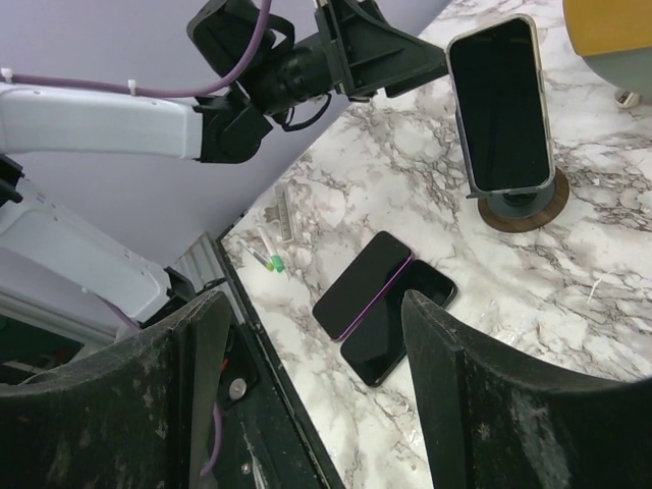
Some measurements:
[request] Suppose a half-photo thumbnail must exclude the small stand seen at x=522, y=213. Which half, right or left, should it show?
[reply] left
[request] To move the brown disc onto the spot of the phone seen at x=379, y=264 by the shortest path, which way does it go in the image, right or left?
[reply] left
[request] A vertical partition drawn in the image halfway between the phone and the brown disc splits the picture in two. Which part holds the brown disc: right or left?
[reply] right
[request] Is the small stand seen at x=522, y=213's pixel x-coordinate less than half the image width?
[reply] no
